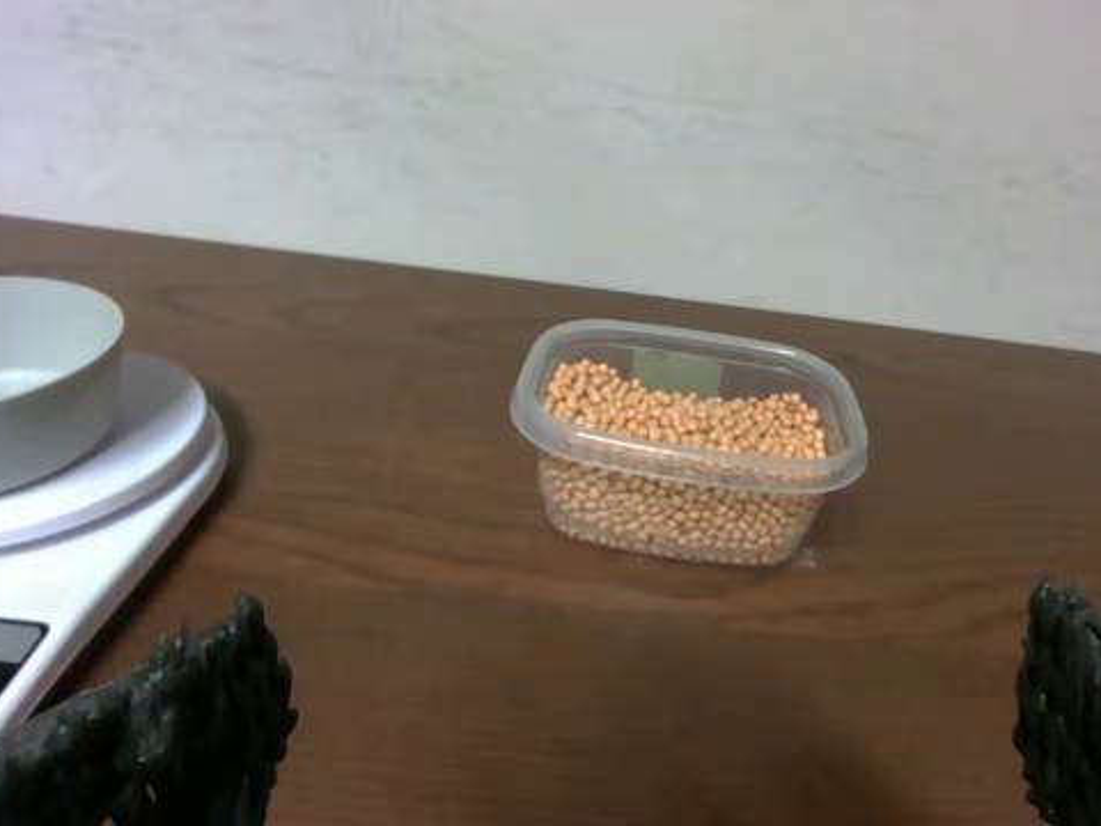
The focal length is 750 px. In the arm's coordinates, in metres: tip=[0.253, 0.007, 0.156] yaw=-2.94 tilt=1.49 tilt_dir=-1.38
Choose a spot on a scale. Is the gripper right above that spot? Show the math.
Scale: pixel (30, 558)
Where the gripper would land: below the image
Offset right in the image: about -0.216 m
Offset up in the image: about 0.146 m
Image right, in the arm's axes = (cos(yaw), sin(yaw)) = (cos(-2.94), sin(-2.94)) = (-0.980, -0.200)
Image up, in the arm's axes = (-sin(yaw), cos(yaw)) = (0.200, -0.980)
Move = offset right * image right + offset up * image up = -0.216 * (-0.980, -0.200) + 0.146 * (0.200, -0.980) = (0.241, -0.100) m
Goal = tip + move = (0.253, 0.007) + (0.241, -0.100) = (0.494, -0.093) m
Distance to move = sqrt(0.241^2 + (-0.100)^2) = 0.261 m
Lined up (within 0.02 m)? 0.261 >= 0.02, so no
